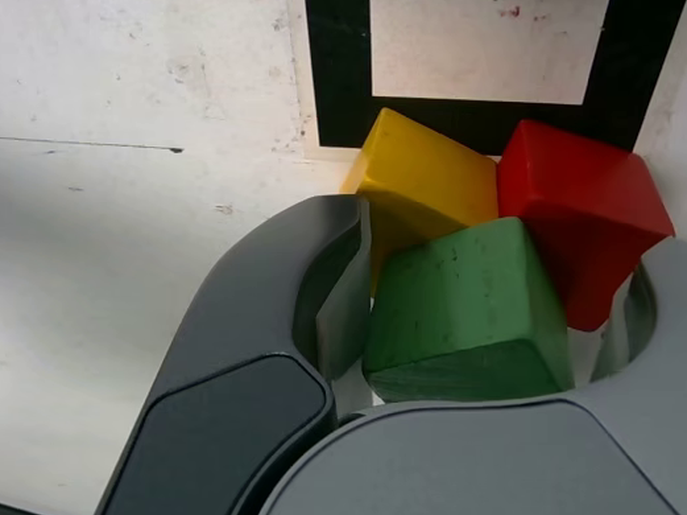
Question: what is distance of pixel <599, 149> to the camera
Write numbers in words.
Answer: Fifteen centimetres

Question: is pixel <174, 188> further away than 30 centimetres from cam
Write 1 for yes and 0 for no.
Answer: 0

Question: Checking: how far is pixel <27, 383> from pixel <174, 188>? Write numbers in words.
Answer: Twenty-two centimetres

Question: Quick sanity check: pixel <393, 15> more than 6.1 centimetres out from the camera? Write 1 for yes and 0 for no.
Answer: 1

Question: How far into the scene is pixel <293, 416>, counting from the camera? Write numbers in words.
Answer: Seven centimetres

